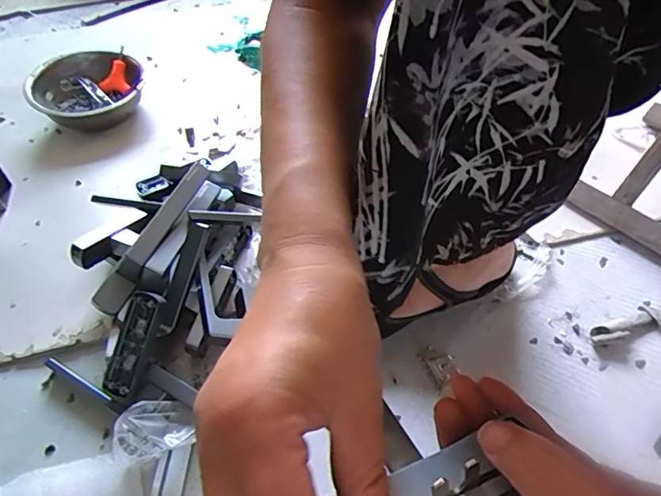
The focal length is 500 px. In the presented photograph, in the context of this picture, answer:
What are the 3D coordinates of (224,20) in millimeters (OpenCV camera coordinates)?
(-221, -475, 1038)

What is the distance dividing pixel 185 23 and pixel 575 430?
102.7cm

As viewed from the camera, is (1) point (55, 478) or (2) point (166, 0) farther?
(2) point (166, 0)

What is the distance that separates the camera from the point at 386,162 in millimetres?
234

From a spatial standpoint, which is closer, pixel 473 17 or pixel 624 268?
pixel 473 17

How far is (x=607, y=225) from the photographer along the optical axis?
59.9cm

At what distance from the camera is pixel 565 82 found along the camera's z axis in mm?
233

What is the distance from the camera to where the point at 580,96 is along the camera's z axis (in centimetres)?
23.9

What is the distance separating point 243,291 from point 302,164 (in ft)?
1.06

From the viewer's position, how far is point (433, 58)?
20.3cm

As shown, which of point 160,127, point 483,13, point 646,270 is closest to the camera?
point 483,13

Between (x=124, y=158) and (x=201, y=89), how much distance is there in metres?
0.19

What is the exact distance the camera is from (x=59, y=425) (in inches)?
19.08

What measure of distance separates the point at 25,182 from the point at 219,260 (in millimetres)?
368

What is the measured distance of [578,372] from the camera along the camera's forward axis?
1.593ft

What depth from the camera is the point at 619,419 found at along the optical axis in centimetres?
45.6

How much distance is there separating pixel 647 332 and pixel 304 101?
0.44 m

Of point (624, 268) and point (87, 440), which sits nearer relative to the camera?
point (87, 440)

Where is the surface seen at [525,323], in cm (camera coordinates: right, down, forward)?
(20.6, 8.0, 52.4)

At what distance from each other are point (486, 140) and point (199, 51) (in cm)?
82.5

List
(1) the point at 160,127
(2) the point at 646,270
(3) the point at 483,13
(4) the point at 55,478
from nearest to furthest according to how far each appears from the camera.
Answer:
(3) the point at 483,13 → (4) the point at 55,478 → (2) the point at 646,270 → (1) the point at 160,127

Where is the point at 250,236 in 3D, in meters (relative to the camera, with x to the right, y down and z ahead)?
(-0.101, -0.014, 0.623)

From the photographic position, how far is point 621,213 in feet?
1.94
